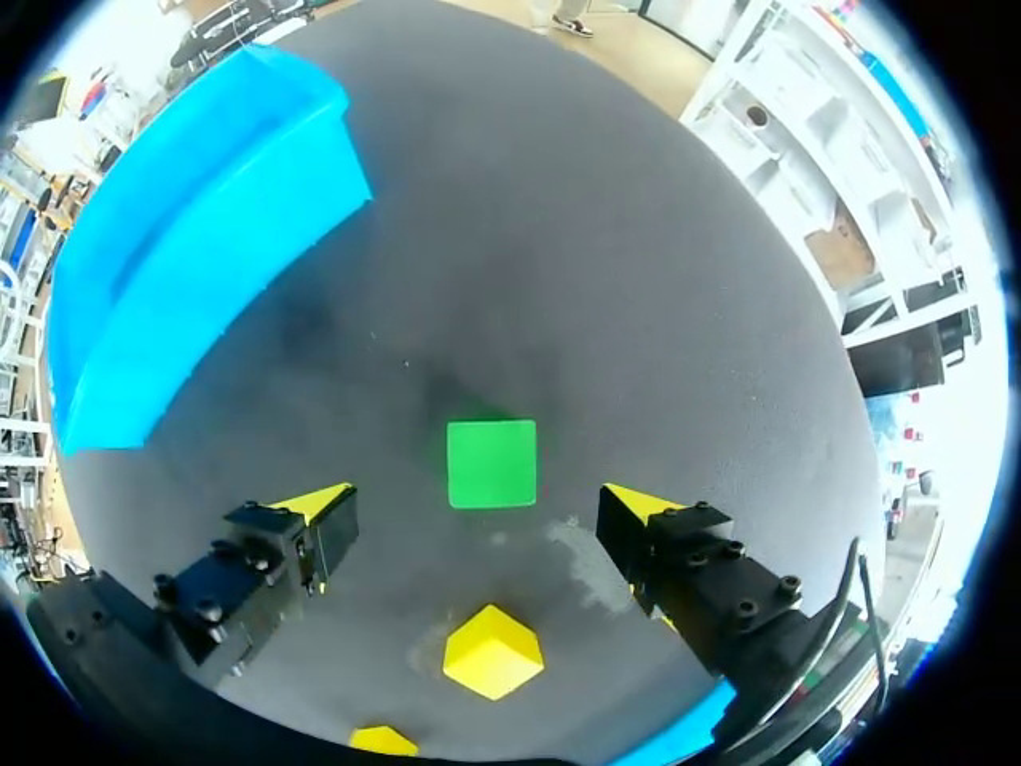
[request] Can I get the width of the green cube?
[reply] Maybe 2.9 centimeters.
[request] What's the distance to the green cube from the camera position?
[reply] The depth is 10.7 centimeters.
